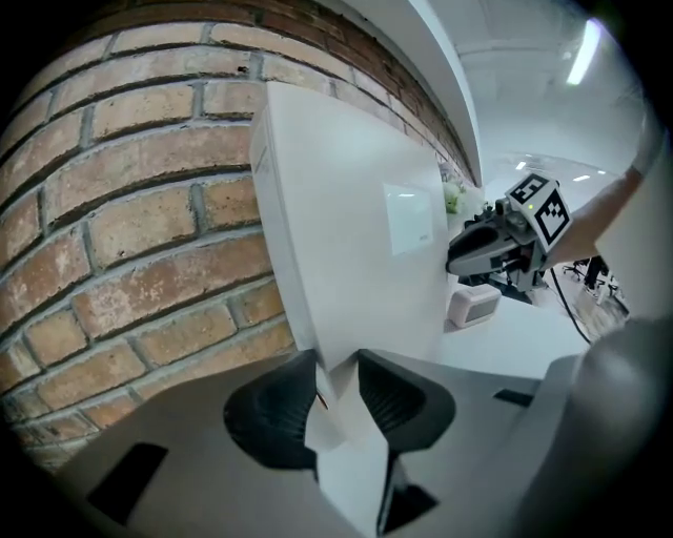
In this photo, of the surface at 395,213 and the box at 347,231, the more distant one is the surface at 395,213.
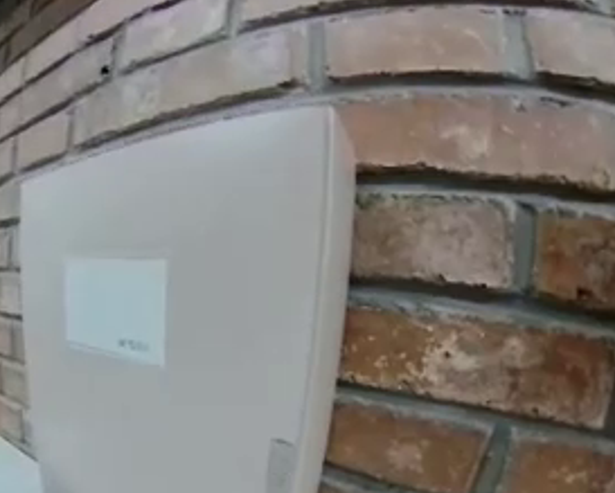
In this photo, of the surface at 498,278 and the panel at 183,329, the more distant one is the surface at 498,278.
